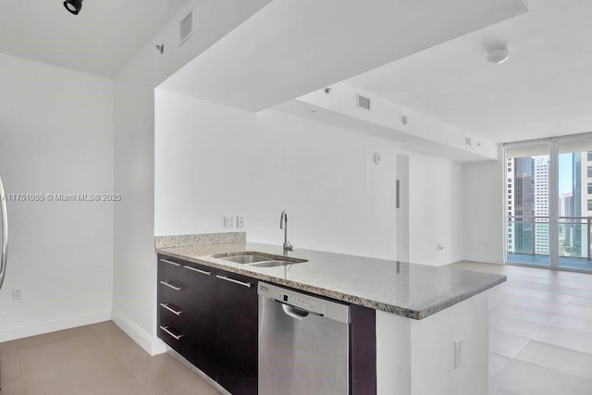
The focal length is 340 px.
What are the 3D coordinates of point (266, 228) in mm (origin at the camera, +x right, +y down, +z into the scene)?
(-313, 338, 3656)

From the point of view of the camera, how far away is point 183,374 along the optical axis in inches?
98.4

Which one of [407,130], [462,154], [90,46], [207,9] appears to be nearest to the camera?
[207,9]

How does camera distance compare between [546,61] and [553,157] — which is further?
[553,157]

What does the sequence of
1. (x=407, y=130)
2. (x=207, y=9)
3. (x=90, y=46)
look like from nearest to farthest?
1. (x=207, y=9)
2. (x=90, y=46)
3. (x=407, y=130)

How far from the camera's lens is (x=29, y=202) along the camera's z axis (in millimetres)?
3238

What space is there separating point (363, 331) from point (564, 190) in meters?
7.48

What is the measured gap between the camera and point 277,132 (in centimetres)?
380

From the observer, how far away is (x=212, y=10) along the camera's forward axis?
2.08 m

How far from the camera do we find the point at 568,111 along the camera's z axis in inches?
197

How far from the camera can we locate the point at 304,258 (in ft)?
7.66

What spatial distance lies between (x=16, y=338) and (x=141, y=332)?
1.22 meters

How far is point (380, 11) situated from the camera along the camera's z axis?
5.68 feet

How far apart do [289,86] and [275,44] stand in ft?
2.40

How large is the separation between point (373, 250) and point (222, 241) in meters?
2.61

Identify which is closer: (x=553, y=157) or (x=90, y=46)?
(x=90, y=46)

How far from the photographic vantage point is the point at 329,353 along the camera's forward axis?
1.41 m

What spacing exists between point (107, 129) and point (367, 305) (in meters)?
3.57

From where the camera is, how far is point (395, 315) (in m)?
1.27

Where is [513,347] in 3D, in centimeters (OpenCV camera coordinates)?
(191, 132, 299)

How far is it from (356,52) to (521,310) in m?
3.75

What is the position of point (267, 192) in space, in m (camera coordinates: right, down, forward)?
(-0.31, -0.05, 3.68)
